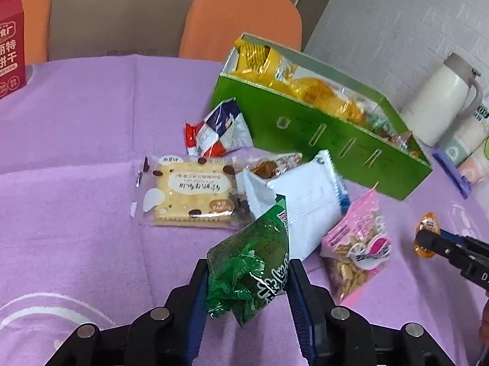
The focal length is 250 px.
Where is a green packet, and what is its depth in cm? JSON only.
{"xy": [249, 266], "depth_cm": 9.8}
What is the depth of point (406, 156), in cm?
24.8
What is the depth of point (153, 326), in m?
0.07
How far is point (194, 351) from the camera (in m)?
0.07
